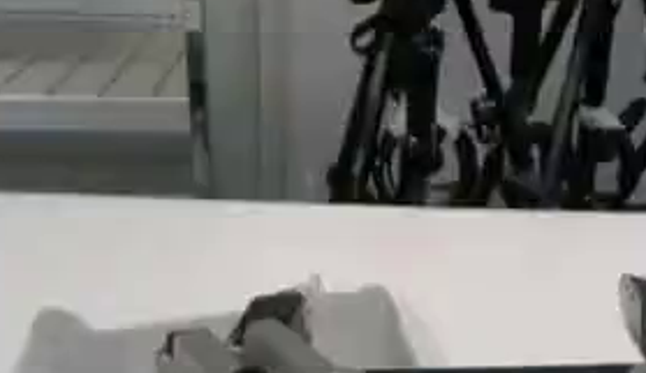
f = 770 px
How far off is point 566,119 from whoever took this picture in centimeters? Answer: 101.4
What's the 3D distance point 529,33 to point 28,126 in centimeters? Answer: 60.5
Ranking point 450,235 and point 397,8 by distance from the camera, which comes out farther? Answer: point 397,8
Distance from camera: which is greater, point 561,334 or point 28,126? Answer: point 28,126
Seen from the camera, which is farther off, point 529,33 or point 105,369? Answer: point 529,33
If you measured straight from point 561,334 to point 105,369 with a ruler, what would you get in centimeters? Answer: 21.8
